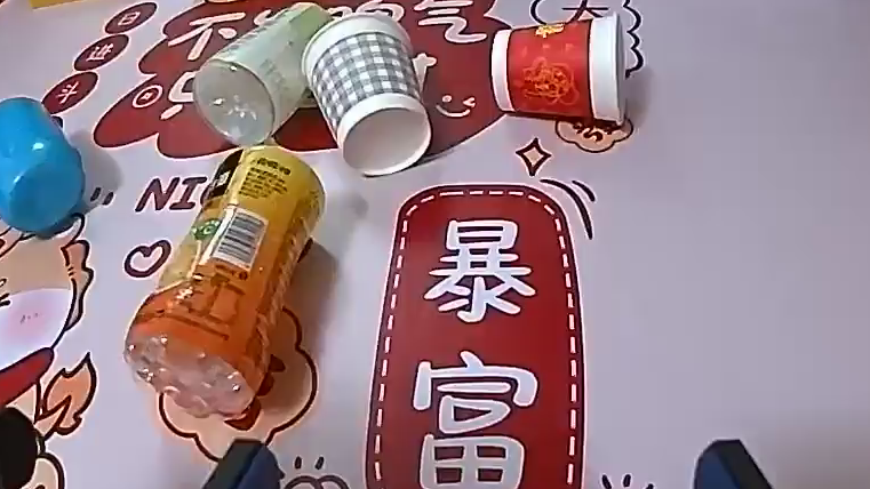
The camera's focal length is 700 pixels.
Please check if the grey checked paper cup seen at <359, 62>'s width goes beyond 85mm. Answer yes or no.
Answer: no
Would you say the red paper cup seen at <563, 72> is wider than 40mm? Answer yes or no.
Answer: yes
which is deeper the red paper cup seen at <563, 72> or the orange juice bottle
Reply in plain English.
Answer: From the camera's viewpoint, the farther of the red paper cup seen at <563, 72> and the orange juice bottle is the red paper cup.
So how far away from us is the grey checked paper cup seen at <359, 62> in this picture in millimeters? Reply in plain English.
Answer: In camera coordinates, the grey checked paper cup seen at <359, 62> has a depth of 390mm.
